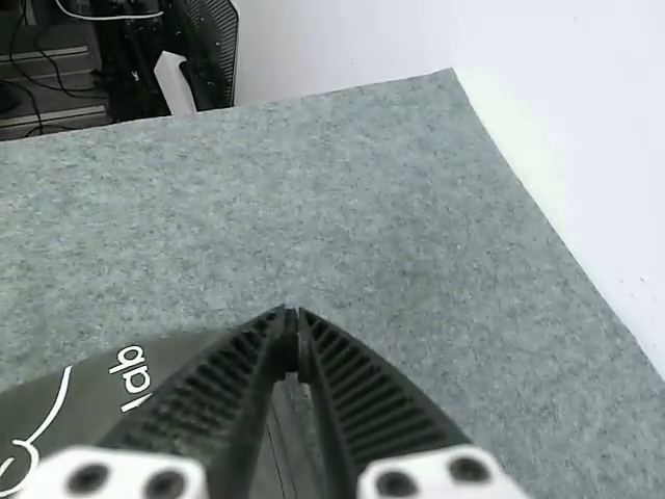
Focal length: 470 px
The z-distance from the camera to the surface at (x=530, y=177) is 39.8 centimetres.
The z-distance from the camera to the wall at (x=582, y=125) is 34.1 centimetres.
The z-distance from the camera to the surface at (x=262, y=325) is 11.8 centimetres.
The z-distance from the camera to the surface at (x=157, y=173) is 35.0 centimetres.
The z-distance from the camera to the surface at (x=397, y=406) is 9.0 centimetres.
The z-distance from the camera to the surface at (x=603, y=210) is 35.6 centimetres.
